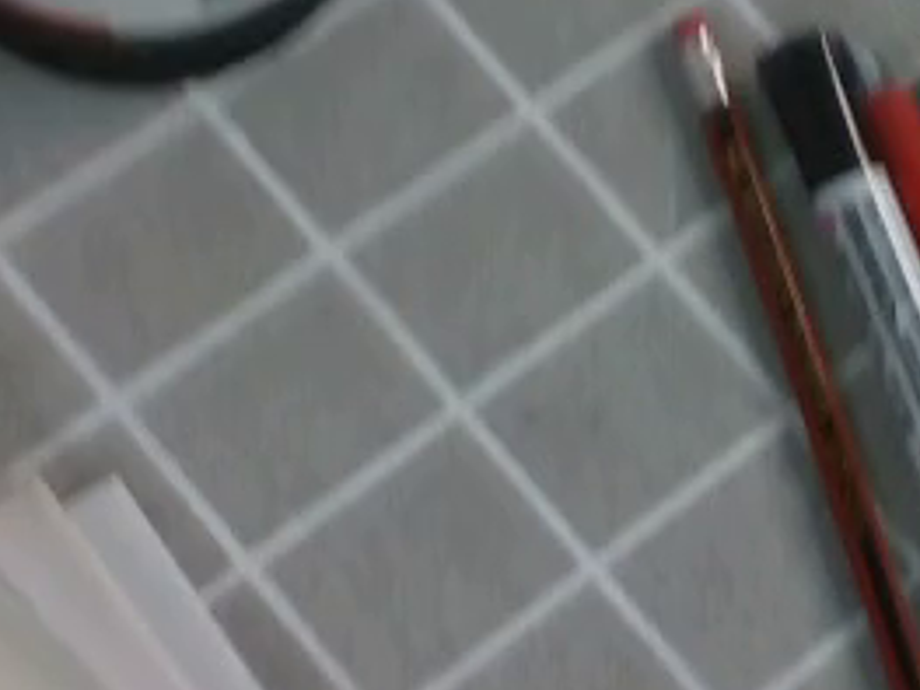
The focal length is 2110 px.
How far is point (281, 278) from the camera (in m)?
0.39
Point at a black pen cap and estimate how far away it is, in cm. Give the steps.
Pixel: (813, 71)
Edges: (796, 37), (855, 167)
Apparent size = √((855 - 796)² + (167 - 37)²) = 143 px
Physical size ≈ 2.8 cm
Distance from the camera = focal length · physical size / apparent size = 2110 · 2.8 / 143 = 41.3 cm
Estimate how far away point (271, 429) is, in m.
0.38
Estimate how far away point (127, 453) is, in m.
0.38
